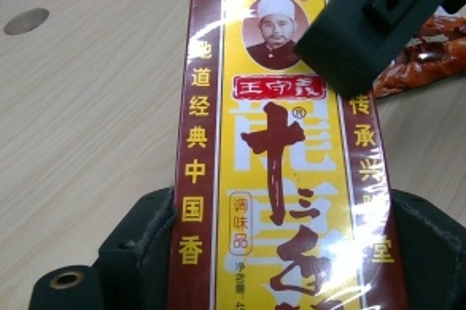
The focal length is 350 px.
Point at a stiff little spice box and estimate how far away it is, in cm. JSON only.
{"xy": [285, 259], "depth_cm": 7.5}
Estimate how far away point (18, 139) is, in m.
0.259
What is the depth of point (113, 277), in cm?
6.4
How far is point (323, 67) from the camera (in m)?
0.087
